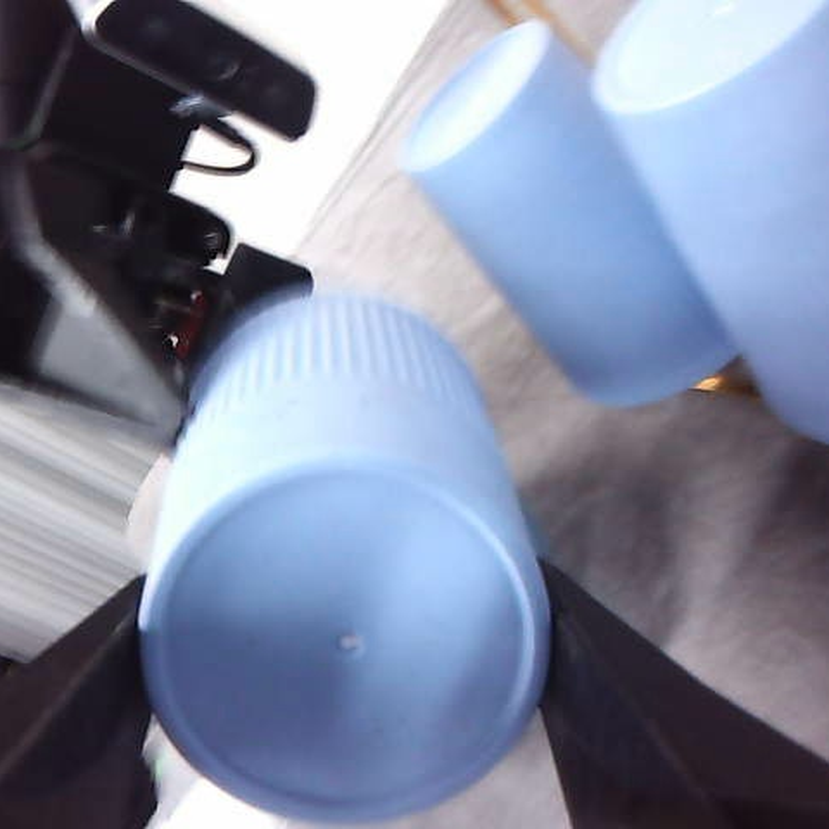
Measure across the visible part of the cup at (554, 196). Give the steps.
Real span ≈ 12.6 cm
Endpoints: (460, 72), (695, 381)
Apparent span = √((695 - 460)² + (381 - 72)²) = 388 px
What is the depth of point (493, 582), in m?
0.103
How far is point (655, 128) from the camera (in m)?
0.159
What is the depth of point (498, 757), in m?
0.109
